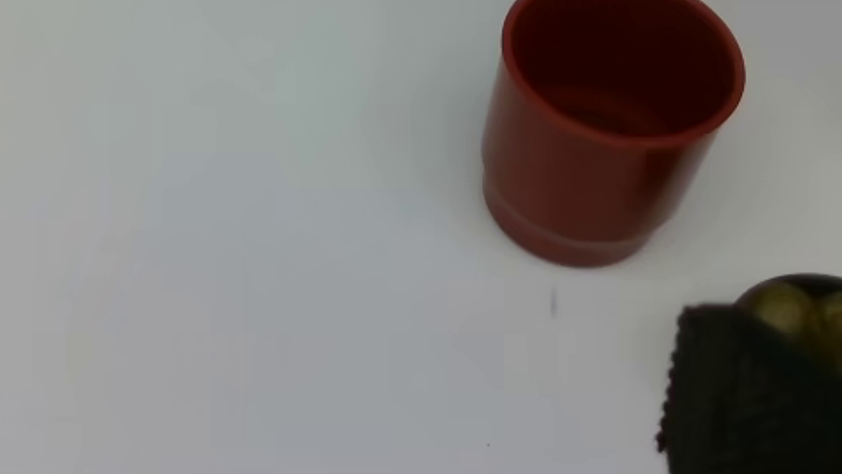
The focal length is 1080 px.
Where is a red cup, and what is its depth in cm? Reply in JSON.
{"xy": [622, 75], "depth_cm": 42.3}
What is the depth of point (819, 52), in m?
0.482
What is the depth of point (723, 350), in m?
0.108
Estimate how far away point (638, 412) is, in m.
0.375
